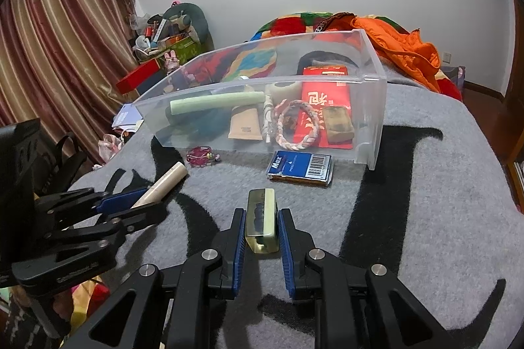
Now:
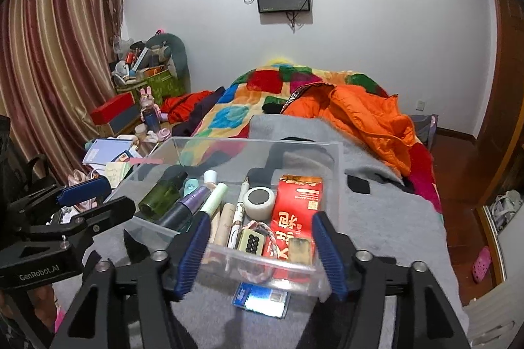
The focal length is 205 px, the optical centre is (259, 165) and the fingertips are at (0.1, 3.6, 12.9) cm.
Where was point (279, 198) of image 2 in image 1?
[306, 81]
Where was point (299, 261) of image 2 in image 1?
[338, 124]
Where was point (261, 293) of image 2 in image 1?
[300, 159]
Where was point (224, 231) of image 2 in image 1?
[257, 118]
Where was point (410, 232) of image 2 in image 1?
[448, 114]
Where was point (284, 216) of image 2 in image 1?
[314, 95]
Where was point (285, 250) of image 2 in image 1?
[320, 122]
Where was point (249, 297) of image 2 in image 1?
[286, 163]
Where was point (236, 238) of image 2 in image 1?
[269, 116]
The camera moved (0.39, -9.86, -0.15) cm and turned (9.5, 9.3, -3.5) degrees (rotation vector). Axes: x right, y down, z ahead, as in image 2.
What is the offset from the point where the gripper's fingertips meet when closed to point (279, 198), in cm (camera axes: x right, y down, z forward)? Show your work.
In image 1: (306, 81)
Lens distortion: too large to triangulate
Depth ≈ 24.2 cm
Right of the camera = (x − centre x) × depth ÷ focal length = (279 − 259) × 24.2 ÷ 205 = 2.4 cm
Down from the camera = (y − centre y) × depth ÷ focal length = (198 − 165) × 24.2 ÷ 205 = 3.9 cm
Offset = (right, down, depth) − fingertips = (2.4, 3.9, 24.2) − (0.1, 3.6, 12.9) = (2.3, 0.3, 11.3) cm
Would the fingertips close on that exact spot? no
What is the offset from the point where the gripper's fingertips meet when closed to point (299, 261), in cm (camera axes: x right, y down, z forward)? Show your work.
In image 1: (338, 124)
Lens distortion: too large to triangulate
Depth ≈ 18.3 cm
Right of the camera ≈ 4.0 cm
Down from the camera ≈ 9.5 cm
Offset = (right, down, depth) − fingertips = (4.0, 9.5, 18.3) − (0.1, 3.6, 12.9) = (3.9, 5.9, 5.4) cm
Would the fingertips close on that exact spot? no
